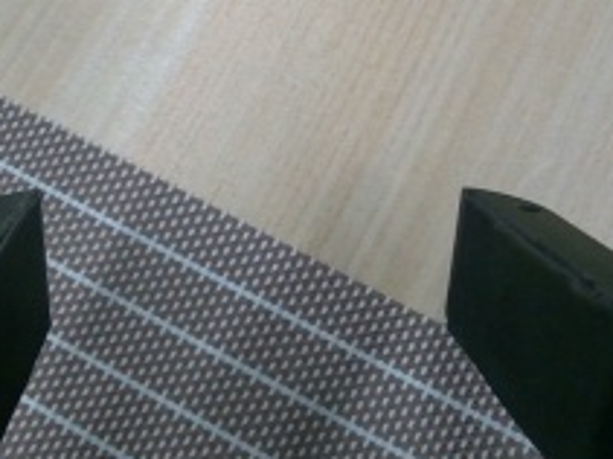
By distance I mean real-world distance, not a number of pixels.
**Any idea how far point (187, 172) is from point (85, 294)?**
approximately 3.2 centimetres

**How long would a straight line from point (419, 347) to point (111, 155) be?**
approximately 7.2 centimetres

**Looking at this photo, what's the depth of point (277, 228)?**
approximately 12.8 centimetres

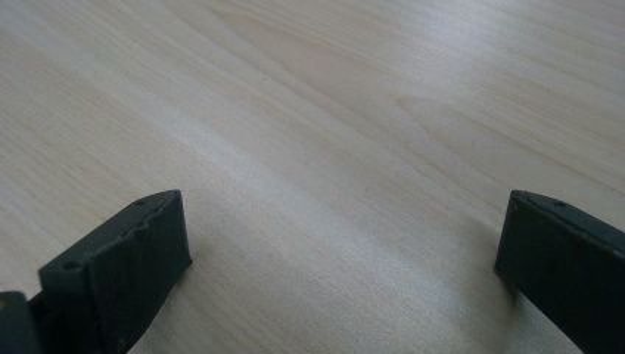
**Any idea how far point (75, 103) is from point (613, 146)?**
approximately 20.3 centimetres

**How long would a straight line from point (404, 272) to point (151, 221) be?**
approximately 7.2 centimetres

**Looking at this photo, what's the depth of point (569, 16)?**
approximately 14.4 centimetres

